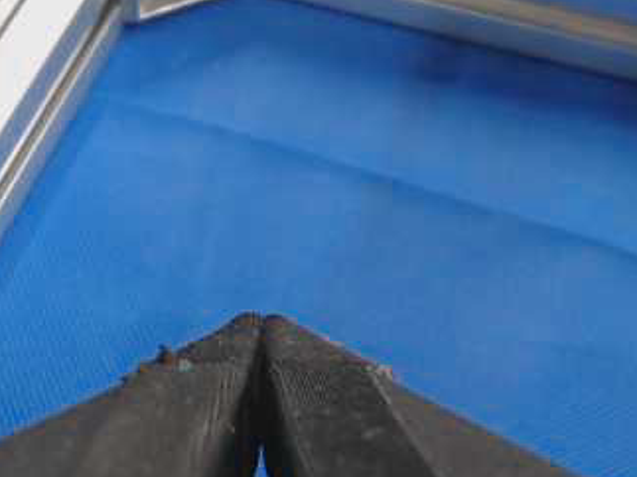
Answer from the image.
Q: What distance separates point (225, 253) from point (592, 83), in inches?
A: roughly 4.5 inches
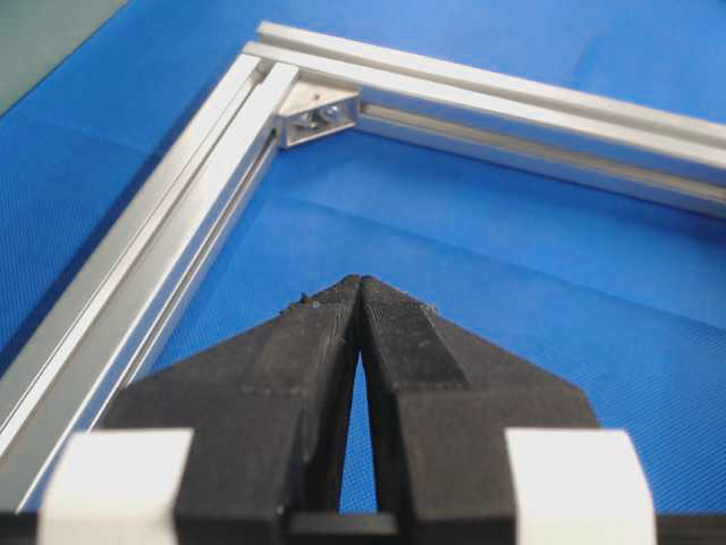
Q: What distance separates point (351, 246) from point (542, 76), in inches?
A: roughly 6.5 inches
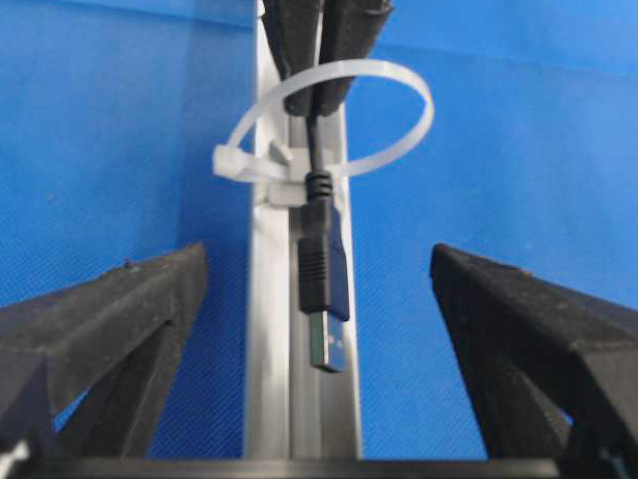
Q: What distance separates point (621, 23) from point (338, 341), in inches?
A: roughly 9.3 inches
